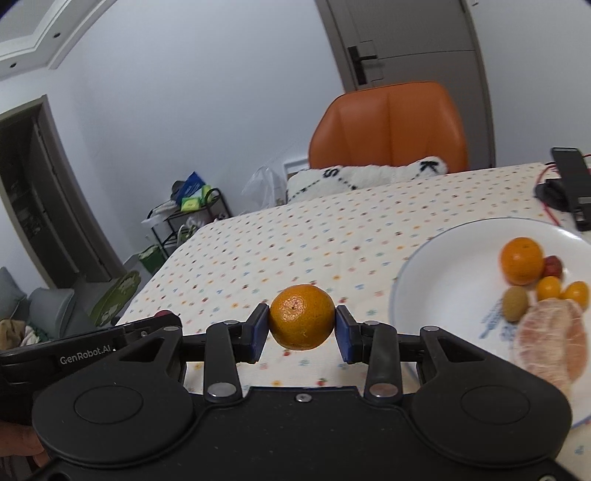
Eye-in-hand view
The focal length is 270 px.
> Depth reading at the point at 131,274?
The camera is 2.30m from the point at 131,274.
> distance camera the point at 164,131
The point at 164,131 sits about 1.71m away.
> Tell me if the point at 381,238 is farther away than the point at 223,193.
nope
